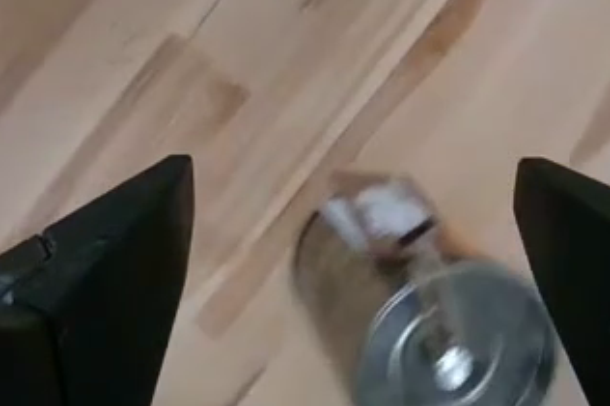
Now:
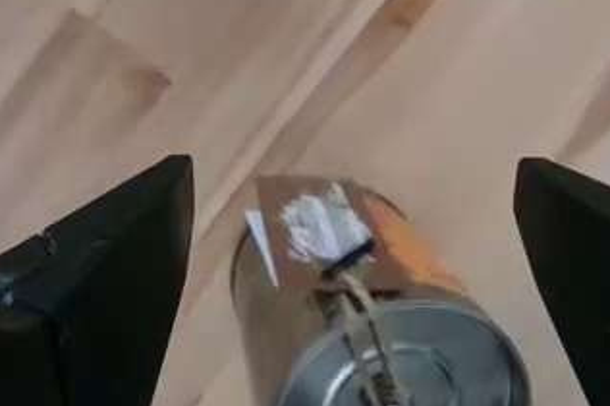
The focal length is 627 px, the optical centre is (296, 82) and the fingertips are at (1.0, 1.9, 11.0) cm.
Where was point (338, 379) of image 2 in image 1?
[405, 334]
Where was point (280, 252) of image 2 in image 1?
[366, 227]
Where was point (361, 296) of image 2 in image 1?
[433, 259]
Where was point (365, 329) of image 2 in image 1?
[430, 290]
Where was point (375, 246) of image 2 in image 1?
[434, 224]
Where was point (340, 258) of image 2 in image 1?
[405, 235]
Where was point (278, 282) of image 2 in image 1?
[368, 250]
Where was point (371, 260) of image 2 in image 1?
[435, 232]
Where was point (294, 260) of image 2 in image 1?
[376, 233]
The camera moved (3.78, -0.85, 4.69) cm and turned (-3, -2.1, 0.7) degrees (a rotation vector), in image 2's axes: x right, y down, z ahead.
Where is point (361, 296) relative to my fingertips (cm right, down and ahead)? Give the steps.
Match in image 1: (433, 259)
Lens distortion: small
With the camera's turn undone = (433, 259) rotated by (3, 2.1, -0.7) degrees = (457, 224)
Parallax in x = 457 - 361 = 96 px
Pixels from centre = 457 - 296 = 161 px
Depth = (focal length * move right - pixels from centre * move ahead) / parallax = (627 * 3.78 - 161 * 4.69) / 96 = (2370.06 - 755.09) / 96 = 1614.97 / 96 = 16.8 cm
Right of the camera = (x - centre x) * depth / focal length = (361 - 296) * 16.8 / 627 = 1.7 cm
Down from the camera = (y - centre y) * depth / focal length = (296 - 82) * 16.8 / 627 = 5.7 cm
From the fingertips = (right, down, depth) - fingertips = (1.7, 5.7, 16.8) - (1.0, 1.9, 11.0) = (0.7, 3.8, 5.8) cm
Would the fingertips close on that exact spot? no
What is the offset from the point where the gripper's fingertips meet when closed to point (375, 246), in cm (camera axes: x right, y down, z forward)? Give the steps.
Match in image 1: (434, 224)
Lens distortion: small
With the camera's turn undone = (434, 224) rotated by (3, 2.1, -0.7) degrees = (458, 189)
Parallax in x = 458 - 375 = 83 px
Pixels from centre = 458 - 296 = 162 px
Depth = (focal length * move right - pixels from centre * move ahead) / parallax = (627 * 3.78 - 162 * 4.69) / 83 = (2370.06 - 759.78) / 83 = 1610.28 / 83 = 19.4 cm
Right of the camera = (x - centre x) * depth / focal length = (375 - 296) * 19.4 / 627 = 2.4 cm
Down from the camera = (y - centre y) * depth / focal length = (246 - 82) * 19.4 / 627 = 5.1 cm
From the fingertips = (right, down, depth) - fingertips = (2.4, 5.1, 19.4) - (1.0, 1.9, 11.0) = (1.4, 3.2, 8.4) cm
Would the fingertips close on that exact spot? no
